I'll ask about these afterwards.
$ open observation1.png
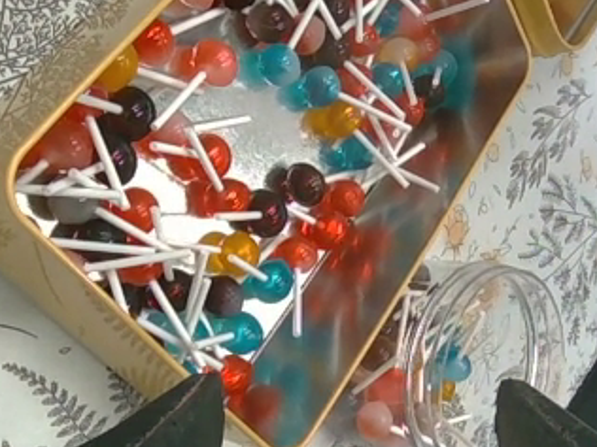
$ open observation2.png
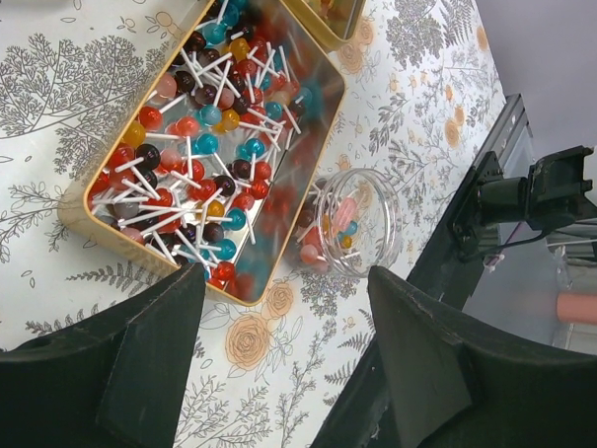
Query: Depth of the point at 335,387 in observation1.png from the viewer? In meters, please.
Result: 0.234 m.
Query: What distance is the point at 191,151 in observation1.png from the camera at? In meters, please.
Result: 0.228 m.
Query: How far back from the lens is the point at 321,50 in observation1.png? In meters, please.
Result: 0.271 m.
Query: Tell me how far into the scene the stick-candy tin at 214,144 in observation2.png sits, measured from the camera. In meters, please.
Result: 0.257 m.
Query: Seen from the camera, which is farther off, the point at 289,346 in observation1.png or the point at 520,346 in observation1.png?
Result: The point at 520,346 in observation1.png.
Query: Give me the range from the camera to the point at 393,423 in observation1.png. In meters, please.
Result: 0.274 m.
